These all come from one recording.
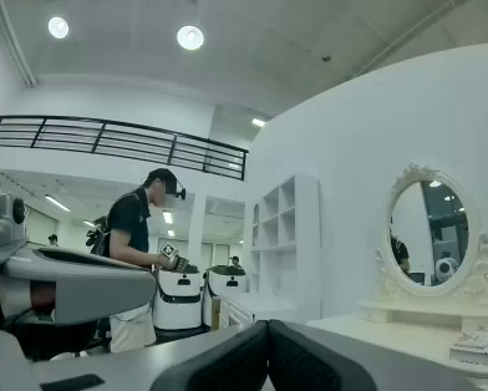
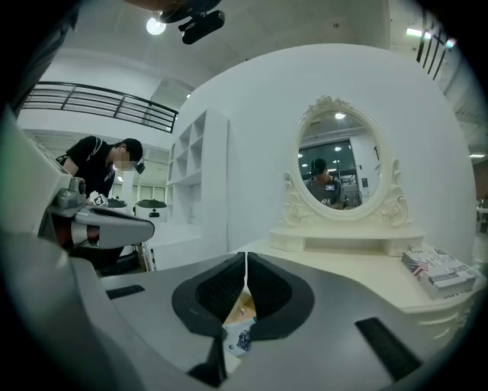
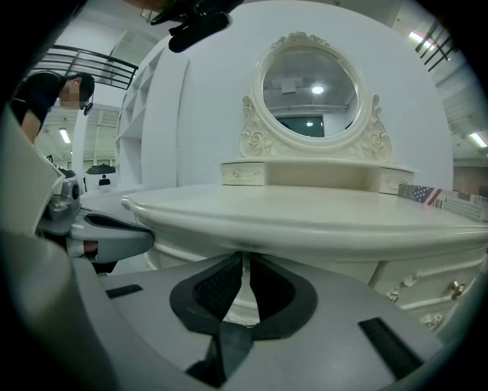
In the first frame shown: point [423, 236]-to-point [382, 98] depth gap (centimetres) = 41.7
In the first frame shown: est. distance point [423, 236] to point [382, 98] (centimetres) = 102.1
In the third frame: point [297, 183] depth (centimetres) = 39.0
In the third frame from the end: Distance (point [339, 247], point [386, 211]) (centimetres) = 45.8
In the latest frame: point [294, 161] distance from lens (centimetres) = 33.3
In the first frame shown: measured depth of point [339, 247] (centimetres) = 124.8
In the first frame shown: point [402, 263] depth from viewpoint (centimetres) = 77.5
